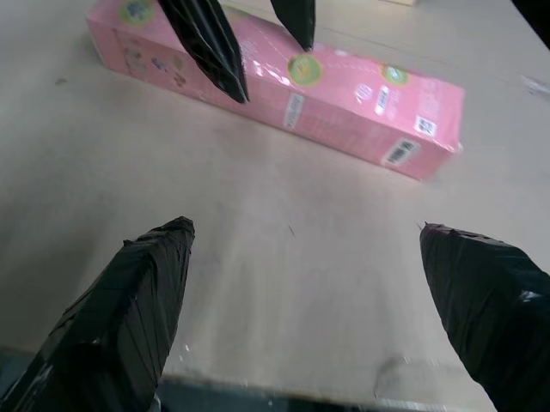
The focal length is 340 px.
### how far is it the spot at pixel 79,159 to the box at 344,112
0.156m

### Taking depth into account, what's the distance between the spot at pixel 333,232 and the spot at pixel 360,172?
0.053m

### does the camera sit more than 0.15m from the box at 344,112
yes

### How far into the scene is the spot at pixel 385,219, counting from the camera?
0.216m

### In this picture, how far from the camera is the spot at pixel 79,159?
0.192m

### Which lies at the greater depth: the spot at pixel 143,273 or the spot at pixel 333,232?
the spot at pixel 333,232

### Where along the depth axis is the spot at pixel 302,375, counting from the camera?
0.155m

### Judge whether the spot at pixel 73,160 lies more than 0.3m away from the camera.
no

